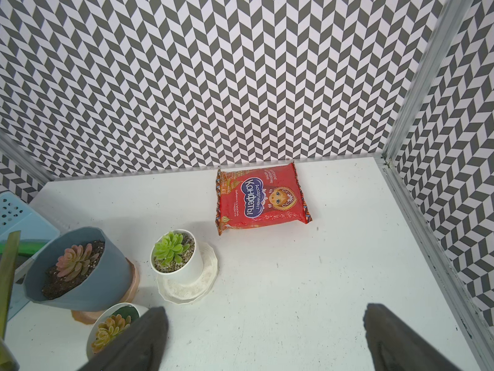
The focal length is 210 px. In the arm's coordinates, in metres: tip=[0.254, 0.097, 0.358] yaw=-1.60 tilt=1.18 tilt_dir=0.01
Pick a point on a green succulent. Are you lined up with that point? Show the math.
Green succulent: pixel (173, 247)
Going straight down, the gripper lands at: (267, 367)
Error right in the image ≈ -0.174 m
Error up in the image ≈ 0.166 m
Image right, in the arm's axes = (cos(yaw), sin(yaw)) = (cos(-1.60), sin(-1.60)) = (-0.029, -1.000)
Image up, in the arm's axes = (-sin(yaw), cos(yaw)) = (1.000, -0.029)
Move = error right × image right + error up × image up = -0.174 × (-0.029, -1.000) + 0.166 × (1.000, -0.029) = (0.171, 0.169) m
New position = tip + move = (0.254, 0.097) + (0.171, 0.169) = (0.425, 0.266) m
Length of the move = √(0.171² + 0.169²) = 0.240 m
Lined up (within 0.02 m)? 0.240 ≥ 0.02, so no
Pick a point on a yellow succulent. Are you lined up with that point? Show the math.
Yellow succulent: pixel (111, 331)
Going straight down, the gripper lands at: (267, 367)
Error right in the image ≈ -0.265 m
Error up in the image ≈ 0.040 m
Image right, in the arm's axes = (cos(yaw), sin(yaw)) = (cos(-1.60), sin(-1.60)) = (-0.029, -1.000)
Image up, in the arm's axes = (-sin(yaw), cos(yaw)) = (1.000, -0.029)
Move = error right × image right + error up × image up = -0.265 × (-0.029, -1.000) + 0.040 × (1.000, -0.029) = (0.048, 0.264) m
New position = tip + move = (0.254, 0.097) + (0.048, 0.264) = (0.302, 0.361) m
Length of the move = √(0.048² + 0.264²) = 0.268 m
Lined up (within 0.02 m)? 0.268 ≥ 0.02, so no
